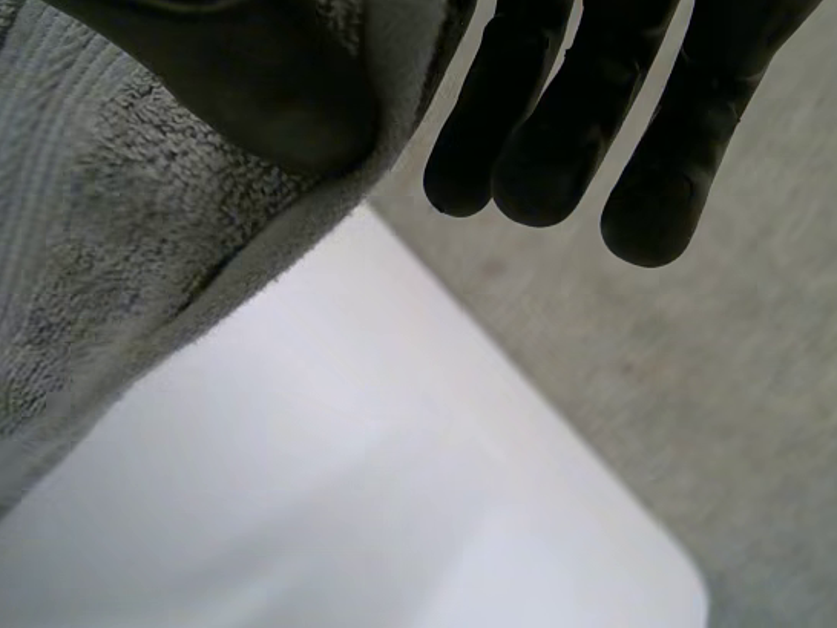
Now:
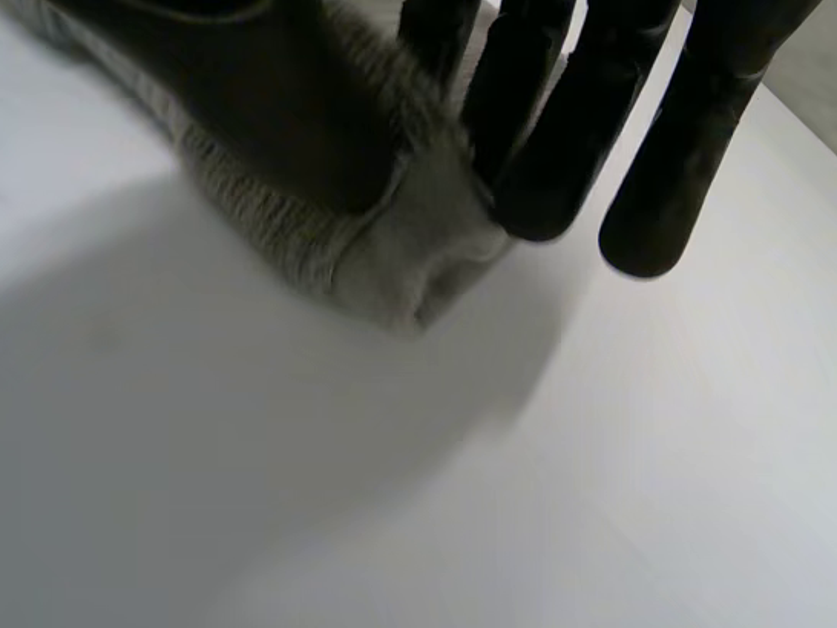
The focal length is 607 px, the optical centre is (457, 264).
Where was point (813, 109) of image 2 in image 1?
[603, 446]
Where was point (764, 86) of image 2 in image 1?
[565, 427]
